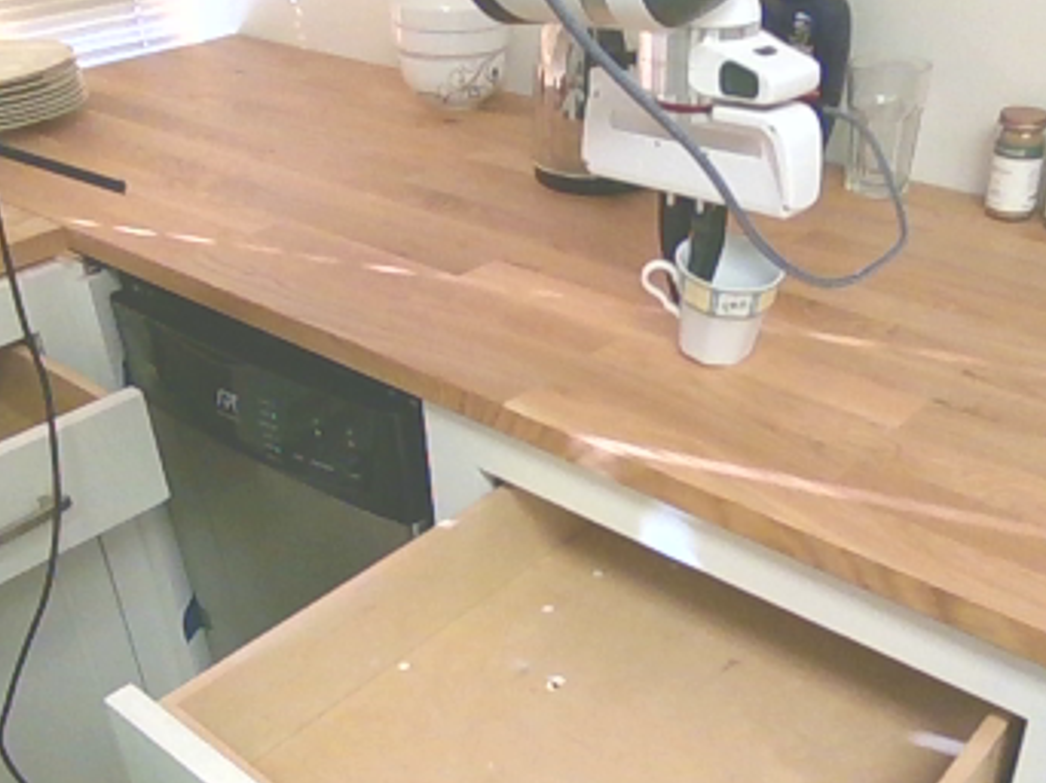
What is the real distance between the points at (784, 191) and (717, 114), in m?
0.072
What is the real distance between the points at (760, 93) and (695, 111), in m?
0.062
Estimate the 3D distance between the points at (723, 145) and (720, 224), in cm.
7.0
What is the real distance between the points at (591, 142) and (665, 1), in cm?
21.4
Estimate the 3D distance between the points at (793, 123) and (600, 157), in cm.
17.8
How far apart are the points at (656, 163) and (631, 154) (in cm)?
2.4
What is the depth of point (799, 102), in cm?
82.9
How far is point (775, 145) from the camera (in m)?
0.818
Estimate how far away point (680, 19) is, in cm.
74.8
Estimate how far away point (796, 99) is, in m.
0.832
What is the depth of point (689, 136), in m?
0.873
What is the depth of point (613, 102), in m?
0.907
